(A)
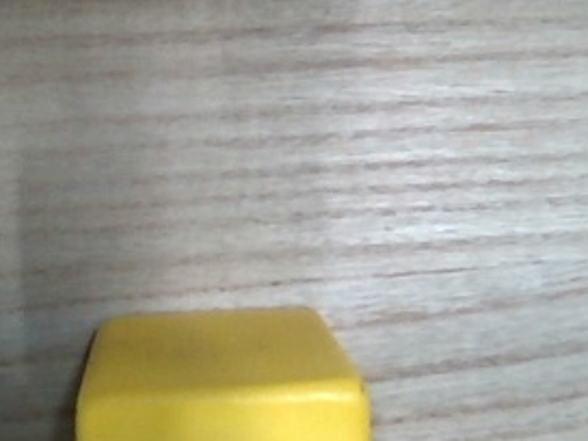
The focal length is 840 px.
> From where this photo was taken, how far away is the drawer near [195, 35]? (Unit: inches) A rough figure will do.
The depth is 7 in.
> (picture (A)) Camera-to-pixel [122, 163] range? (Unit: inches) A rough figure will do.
It's roughly 7 in from the lens.
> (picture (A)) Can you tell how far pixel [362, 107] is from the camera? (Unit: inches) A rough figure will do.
Looks like 7 in.
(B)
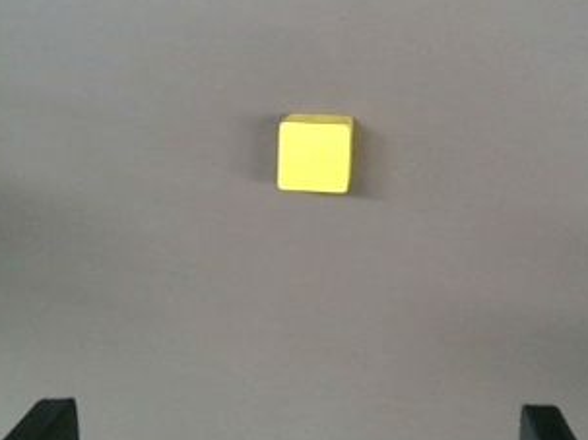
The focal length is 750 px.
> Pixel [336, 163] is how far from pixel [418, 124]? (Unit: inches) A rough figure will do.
Estimated: 3 in.
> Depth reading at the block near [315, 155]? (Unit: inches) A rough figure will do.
Close to 21 in.
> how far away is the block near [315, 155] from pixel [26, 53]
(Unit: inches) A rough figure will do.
Just about 10 in.
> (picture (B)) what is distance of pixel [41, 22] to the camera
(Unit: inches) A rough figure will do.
The depth is 23 in.
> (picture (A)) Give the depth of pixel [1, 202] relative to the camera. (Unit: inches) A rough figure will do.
Roughly 7 in from the viewpoint.
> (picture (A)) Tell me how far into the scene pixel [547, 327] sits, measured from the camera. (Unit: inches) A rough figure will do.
It's roughly 8 in from the lens.
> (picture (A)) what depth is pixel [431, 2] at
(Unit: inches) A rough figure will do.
It's 7 in away.
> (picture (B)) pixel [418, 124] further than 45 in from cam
no
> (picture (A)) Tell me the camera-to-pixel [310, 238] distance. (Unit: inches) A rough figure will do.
Roughly 7 in.
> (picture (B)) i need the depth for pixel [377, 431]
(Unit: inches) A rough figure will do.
Its depth is about 25 in.
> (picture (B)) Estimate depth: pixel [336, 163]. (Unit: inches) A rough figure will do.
That's 21 in.
